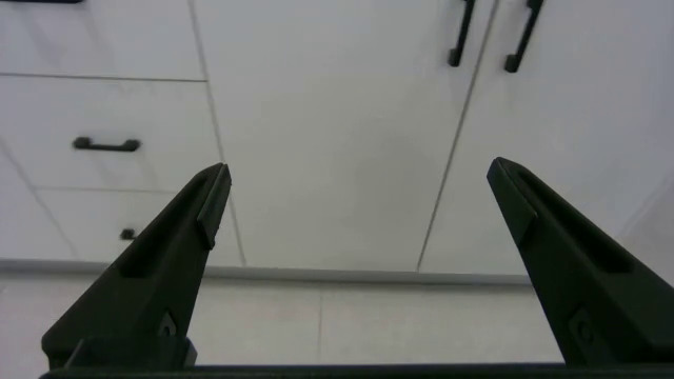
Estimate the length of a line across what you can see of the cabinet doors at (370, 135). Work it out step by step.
True size ~ 38.3 cm
Edges: (221, 135), (453, 135)
Size in pixels = 453 - 221 = 232 px
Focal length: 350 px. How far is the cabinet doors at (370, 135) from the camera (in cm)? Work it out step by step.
Depth = focal length * true size / size in pixels = 350 * 38.3 / 232 = 57.8 cm
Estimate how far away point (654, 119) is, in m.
0.549
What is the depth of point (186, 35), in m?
0.481
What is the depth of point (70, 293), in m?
0.838
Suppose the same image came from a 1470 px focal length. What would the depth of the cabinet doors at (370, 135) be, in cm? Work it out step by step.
Depth = focal length * true size / size in pixels = 1470 * 38.3 / 232 = 242.7 cm
